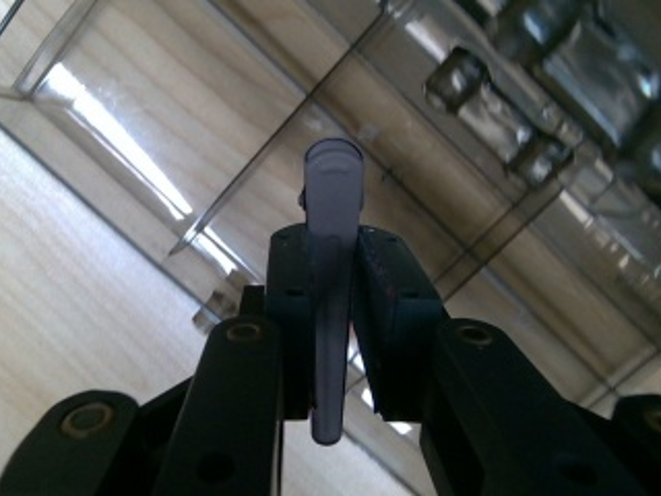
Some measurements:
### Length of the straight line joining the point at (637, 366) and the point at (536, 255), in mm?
56

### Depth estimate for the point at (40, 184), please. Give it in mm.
150

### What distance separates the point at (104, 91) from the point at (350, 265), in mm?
112

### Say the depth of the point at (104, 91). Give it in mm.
145

